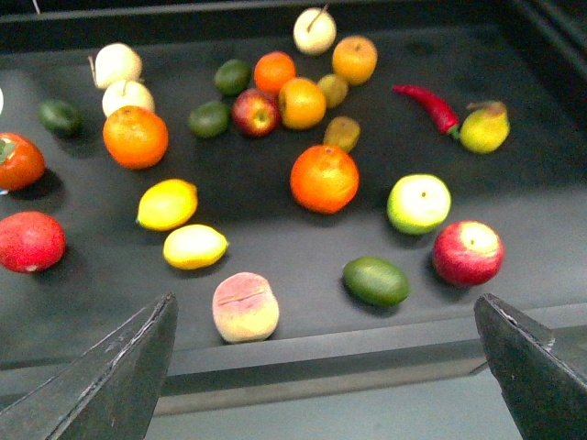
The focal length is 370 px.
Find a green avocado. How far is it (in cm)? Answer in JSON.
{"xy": [376, 281], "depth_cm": 41.4}
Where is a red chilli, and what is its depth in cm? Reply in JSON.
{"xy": [426, 104], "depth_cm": 64.4}
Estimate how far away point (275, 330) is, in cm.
41.2
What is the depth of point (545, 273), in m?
0.47
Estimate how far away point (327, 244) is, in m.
0.49
